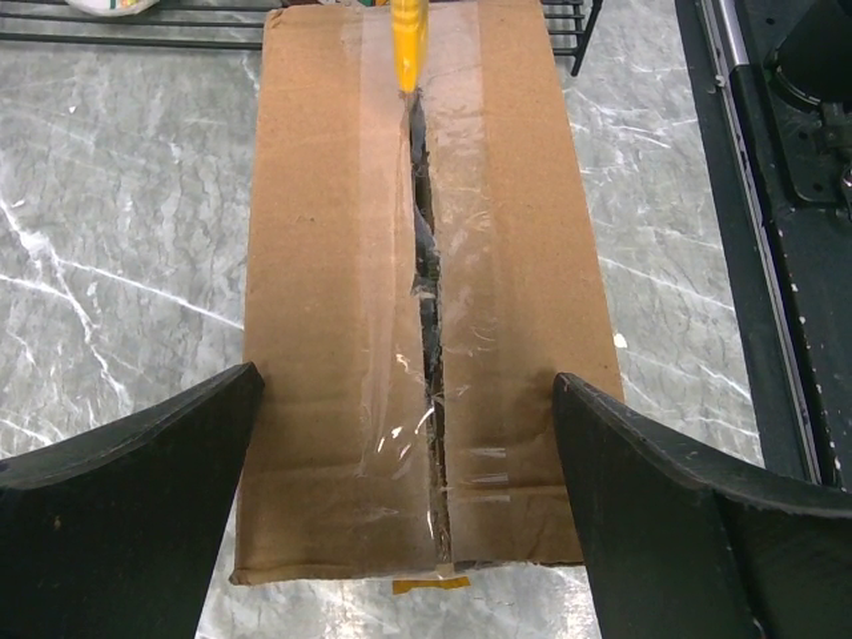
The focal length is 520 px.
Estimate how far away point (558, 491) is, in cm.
14.3
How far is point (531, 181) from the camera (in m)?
0.175
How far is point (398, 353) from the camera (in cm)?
15.4
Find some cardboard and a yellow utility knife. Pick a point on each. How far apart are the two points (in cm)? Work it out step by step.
Cardboard: at (341, 502), depth ≈ 14.2 cm
Yellow utility knife: at (406, 23), depth ≈ 14.5 cm
Gap in the image plane ≈ 13.4 cm
Depth gap = 14.5 - 14.2 = 0.3 cm
Total distance = sqrt(gap in the image plane^2 + depth gap^2) = sqrt(13.4^2 + 0.3^2) = 13.4 cm
